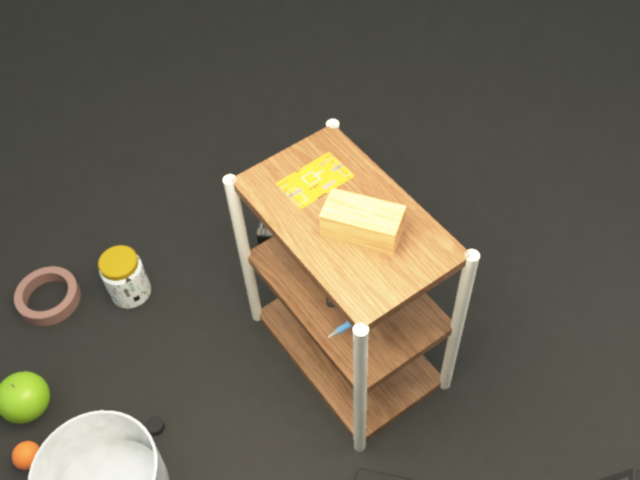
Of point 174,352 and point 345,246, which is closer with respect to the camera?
point 345,246

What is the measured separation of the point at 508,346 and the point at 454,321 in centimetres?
23.9

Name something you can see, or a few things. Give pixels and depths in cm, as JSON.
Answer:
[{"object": "ball", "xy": [24, 454], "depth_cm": 106.1}]

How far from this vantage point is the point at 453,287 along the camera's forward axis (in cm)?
124.7

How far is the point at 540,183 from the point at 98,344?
0.831m

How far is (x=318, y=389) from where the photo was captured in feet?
3.703

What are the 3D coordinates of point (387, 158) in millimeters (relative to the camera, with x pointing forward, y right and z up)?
(1427, 129, 156)

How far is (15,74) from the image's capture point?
5.299 feet

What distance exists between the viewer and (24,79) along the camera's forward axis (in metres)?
1.604

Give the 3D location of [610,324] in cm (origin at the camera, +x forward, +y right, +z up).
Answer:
(119.4, 46.6, -13.5)

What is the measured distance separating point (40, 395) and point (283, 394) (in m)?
0.360

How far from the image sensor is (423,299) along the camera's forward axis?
3.367 ft

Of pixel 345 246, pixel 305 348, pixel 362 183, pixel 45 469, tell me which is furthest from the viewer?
pixel 305 348

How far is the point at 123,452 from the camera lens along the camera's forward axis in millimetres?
1093

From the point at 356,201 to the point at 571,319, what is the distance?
0.519 metres

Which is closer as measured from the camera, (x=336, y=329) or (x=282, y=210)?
(x=282, y=210)

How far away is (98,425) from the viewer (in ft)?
3.487

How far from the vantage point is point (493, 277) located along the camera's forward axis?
49.43 inches
